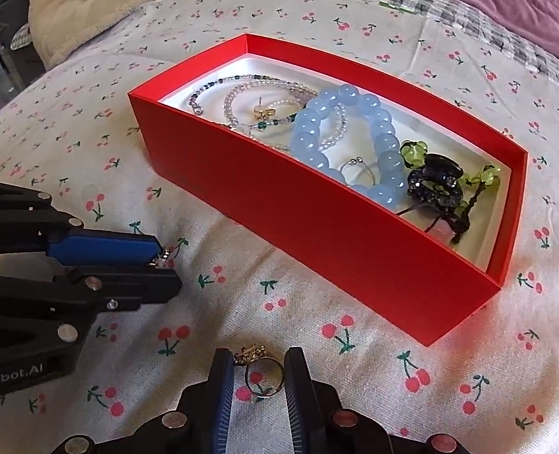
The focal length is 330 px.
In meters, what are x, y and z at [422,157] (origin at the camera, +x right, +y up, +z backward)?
(0.062, 0.032, -0.131)

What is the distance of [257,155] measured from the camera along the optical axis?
0.374ft

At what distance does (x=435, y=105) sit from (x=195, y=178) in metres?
0.13

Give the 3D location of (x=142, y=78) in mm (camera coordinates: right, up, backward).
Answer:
(-119, 139, -254)

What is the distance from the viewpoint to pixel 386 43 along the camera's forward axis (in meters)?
0.28

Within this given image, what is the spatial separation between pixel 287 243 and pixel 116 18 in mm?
530

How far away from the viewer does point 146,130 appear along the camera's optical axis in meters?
0.15

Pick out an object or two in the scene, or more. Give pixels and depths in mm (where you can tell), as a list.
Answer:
- dark hair clip (438, 184): 117 mm
- gold ring (262, 376)
- blue bead bracelet (343, 137)

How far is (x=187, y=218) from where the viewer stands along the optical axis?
16.3 cm

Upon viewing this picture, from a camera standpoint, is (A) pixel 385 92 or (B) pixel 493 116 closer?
(A) pixel 385 92

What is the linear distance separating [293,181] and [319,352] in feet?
0.22

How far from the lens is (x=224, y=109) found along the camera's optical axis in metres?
0.16

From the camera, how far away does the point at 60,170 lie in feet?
0.60

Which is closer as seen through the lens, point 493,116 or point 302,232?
point 302,232

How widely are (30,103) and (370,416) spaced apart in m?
0.45

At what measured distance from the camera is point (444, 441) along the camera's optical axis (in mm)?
57

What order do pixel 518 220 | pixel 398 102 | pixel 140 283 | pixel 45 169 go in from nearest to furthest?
pixel 518 220, pixel 140 283, pixel 398 102, pixel 45 169

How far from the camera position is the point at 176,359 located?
0.12m
